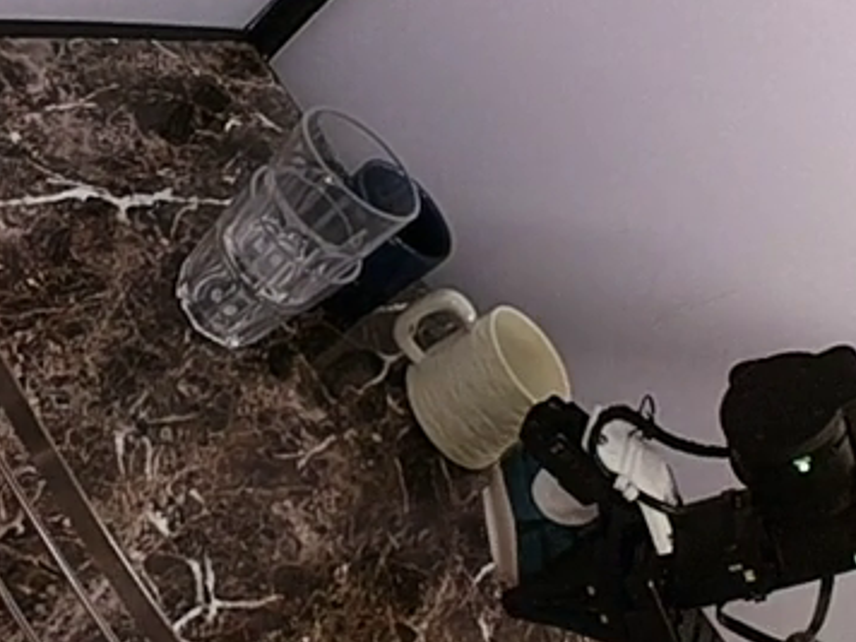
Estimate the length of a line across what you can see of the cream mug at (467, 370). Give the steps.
Actual size ≈ 11.5 cm
Edge pixels: (416, 417), (526, 317)
Size in pixels = √((526 − 416)² + (417 − 317)²) = 149 px
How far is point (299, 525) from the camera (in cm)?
45.1
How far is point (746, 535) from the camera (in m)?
0.36
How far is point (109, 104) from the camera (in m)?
0.54
